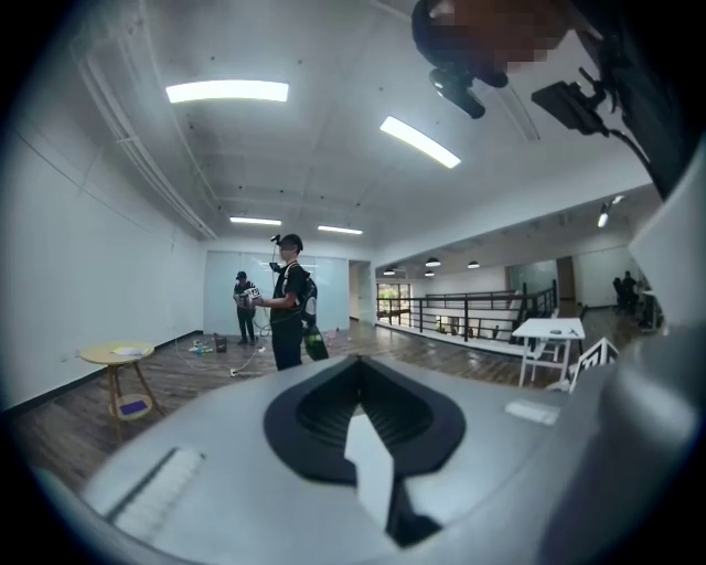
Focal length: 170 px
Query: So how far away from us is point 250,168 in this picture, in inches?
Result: Approximately 103.9 in.
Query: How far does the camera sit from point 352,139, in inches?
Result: 89.8 in or so.
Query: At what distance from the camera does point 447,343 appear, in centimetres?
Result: Somewhere near 302.9 cm.
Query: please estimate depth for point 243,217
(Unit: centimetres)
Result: I'd say 309.7 cm.
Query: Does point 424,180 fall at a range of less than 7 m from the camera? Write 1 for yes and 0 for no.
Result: 1
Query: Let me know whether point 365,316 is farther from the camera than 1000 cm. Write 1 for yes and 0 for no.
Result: 0
